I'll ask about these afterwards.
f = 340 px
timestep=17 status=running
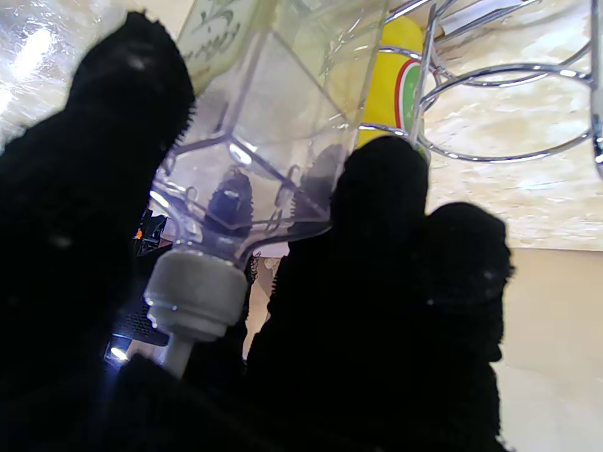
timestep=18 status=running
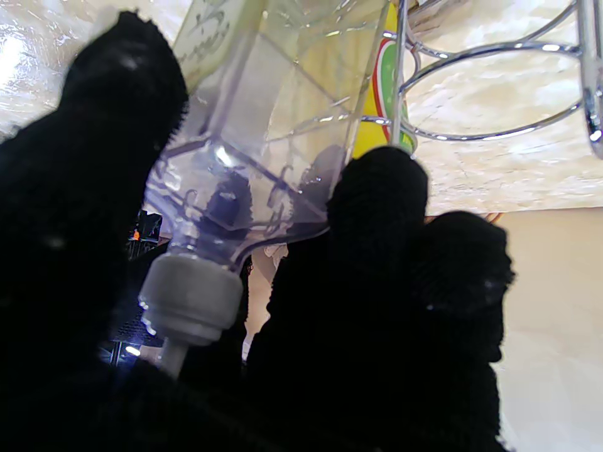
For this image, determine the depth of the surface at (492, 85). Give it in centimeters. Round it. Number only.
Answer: 23
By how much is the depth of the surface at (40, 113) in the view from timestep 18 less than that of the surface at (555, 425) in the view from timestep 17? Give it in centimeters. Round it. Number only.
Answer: 5
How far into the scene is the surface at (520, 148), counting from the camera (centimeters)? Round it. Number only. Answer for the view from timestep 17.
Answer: 26
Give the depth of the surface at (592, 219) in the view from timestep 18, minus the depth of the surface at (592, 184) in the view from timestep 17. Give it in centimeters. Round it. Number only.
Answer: 14
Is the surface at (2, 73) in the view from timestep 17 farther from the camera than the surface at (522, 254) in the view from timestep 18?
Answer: no
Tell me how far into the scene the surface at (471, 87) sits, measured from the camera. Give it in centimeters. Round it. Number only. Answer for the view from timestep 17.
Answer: 22
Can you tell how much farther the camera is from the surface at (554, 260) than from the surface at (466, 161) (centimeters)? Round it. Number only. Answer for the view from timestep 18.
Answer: 10
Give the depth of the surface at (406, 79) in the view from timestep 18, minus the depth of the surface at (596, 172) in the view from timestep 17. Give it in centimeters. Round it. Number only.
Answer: -5
